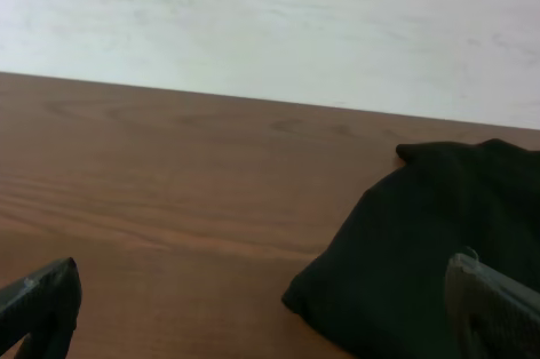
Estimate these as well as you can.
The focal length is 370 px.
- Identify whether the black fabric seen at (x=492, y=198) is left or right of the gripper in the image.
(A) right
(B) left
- A
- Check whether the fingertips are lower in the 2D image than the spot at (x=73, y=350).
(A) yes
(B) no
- B
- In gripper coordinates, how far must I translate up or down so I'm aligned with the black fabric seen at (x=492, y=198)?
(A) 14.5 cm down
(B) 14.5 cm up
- A
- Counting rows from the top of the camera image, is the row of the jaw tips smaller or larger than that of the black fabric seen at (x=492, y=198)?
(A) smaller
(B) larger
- B
